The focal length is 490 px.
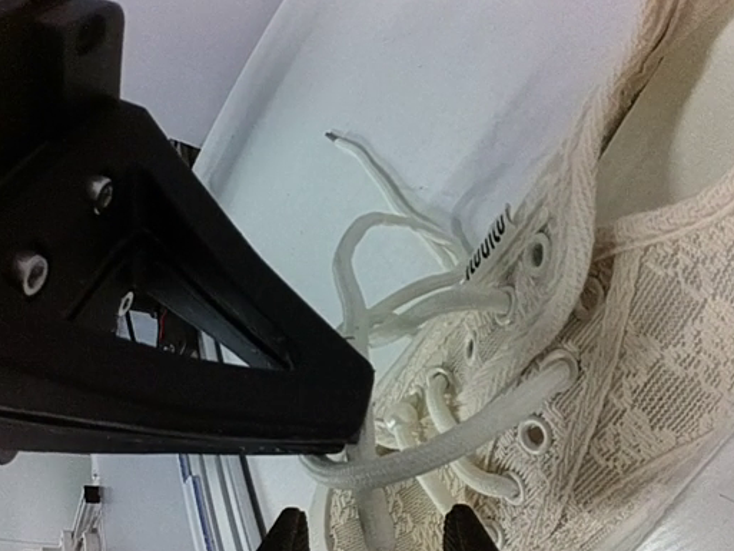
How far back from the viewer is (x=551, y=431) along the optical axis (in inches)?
3.72

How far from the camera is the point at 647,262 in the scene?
7.7 cm

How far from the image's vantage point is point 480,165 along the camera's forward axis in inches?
7.95

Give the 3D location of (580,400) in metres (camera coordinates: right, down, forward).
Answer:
(0.042, 0.024, 0.089)

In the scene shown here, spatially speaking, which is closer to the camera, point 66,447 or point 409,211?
point 66,447

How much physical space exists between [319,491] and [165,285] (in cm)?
9.8

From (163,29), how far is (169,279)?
18.57 inches

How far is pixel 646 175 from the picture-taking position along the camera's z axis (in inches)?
3.97

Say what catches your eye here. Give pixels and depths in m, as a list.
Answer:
- shoe (703, 289): 0.069 m

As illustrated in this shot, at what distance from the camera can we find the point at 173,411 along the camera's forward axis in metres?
0.072

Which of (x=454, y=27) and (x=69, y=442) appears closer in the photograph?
(x=69, y=442)

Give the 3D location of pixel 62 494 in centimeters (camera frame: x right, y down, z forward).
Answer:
(-113.1, 80.8, 146.5)

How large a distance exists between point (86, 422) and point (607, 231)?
0.318 feet

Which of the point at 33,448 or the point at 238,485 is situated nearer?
the point at 33,448

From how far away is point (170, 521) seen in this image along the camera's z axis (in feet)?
1.271

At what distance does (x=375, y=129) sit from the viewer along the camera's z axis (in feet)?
0.882

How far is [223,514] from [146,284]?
0.836 ft

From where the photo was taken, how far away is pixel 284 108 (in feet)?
1.240
